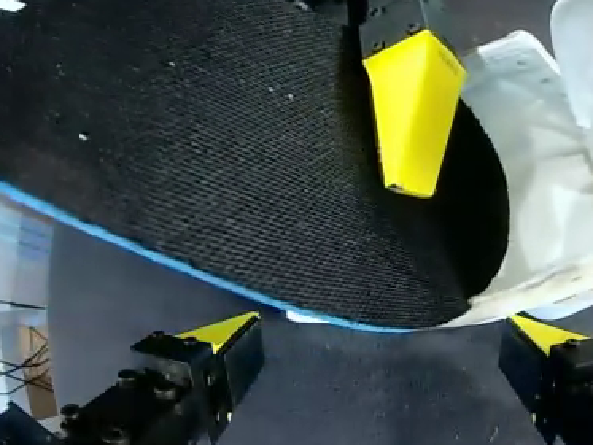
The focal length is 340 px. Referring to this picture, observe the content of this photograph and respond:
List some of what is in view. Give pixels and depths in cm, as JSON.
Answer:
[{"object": "insole", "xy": [170, 126], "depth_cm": 5.2}]

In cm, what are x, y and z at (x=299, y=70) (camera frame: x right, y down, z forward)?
(-0.1, -3.4, 7.0)

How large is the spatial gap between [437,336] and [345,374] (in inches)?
2.30

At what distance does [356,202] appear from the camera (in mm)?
73

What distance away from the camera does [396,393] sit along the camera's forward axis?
172 millimetres

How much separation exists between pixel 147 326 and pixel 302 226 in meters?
0.20

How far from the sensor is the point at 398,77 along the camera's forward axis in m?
0.07

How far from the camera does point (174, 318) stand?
0.21 m

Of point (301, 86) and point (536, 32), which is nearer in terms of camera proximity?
point (301, 86)

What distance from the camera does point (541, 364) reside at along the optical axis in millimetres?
63

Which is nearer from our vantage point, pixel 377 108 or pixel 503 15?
pixel 377 108

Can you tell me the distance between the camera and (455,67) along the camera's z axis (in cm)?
7.3

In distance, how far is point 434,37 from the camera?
0.07 meters

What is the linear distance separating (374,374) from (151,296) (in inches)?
6.12

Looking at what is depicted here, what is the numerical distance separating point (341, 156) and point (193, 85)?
0.115 feet

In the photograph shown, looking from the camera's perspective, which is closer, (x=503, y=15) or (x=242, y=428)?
(x=242, y=428)

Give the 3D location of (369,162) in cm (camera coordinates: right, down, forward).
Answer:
(1.7, -1.4, 7.8)

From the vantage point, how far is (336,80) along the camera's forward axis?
0.08 metres
